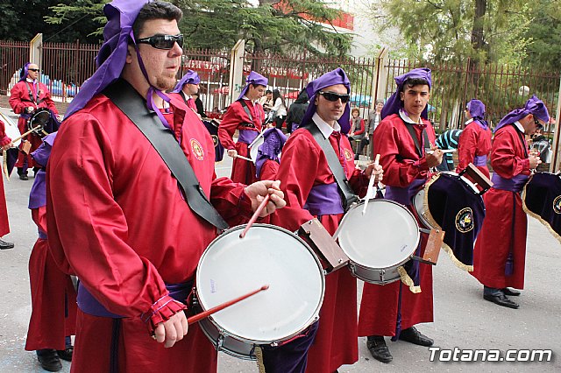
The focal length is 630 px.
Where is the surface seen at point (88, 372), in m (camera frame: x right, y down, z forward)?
(-0.73, 0.71, 2.39)

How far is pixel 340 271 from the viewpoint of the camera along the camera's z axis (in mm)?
4016

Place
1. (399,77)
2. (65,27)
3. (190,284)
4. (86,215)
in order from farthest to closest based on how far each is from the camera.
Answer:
(65,27)
(399,77)
(190,284)
(86,215)

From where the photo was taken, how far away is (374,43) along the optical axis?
130 feet

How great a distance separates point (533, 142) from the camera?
7.68 metres

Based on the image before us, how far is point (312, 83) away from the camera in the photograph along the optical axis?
13.4ft

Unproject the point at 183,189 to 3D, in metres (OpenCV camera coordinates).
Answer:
(-0.37, 0.01, 2.38)

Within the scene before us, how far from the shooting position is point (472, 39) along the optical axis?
60.6ft

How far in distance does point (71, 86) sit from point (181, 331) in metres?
22.1

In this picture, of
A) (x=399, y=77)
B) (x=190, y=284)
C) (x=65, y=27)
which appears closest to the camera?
(x=190, y=284)

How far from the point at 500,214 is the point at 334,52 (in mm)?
19964

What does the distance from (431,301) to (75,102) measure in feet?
11.8

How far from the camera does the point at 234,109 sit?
905 centimetres

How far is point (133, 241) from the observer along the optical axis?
2.28 metres

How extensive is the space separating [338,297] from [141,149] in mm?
2137

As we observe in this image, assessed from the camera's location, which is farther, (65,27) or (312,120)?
(65,27)

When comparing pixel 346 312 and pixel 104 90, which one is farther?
pixel 346 312

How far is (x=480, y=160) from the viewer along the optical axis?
356 inches

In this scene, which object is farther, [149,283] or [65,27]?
[65,27]

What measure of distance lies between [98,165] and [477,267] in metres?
5.21

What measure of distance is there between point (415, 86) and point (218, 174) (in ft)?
28.1

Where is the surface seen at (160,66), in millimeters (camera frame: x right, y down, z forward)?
(-448, -452, 2350)

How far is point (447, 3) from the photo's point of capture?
18234mm
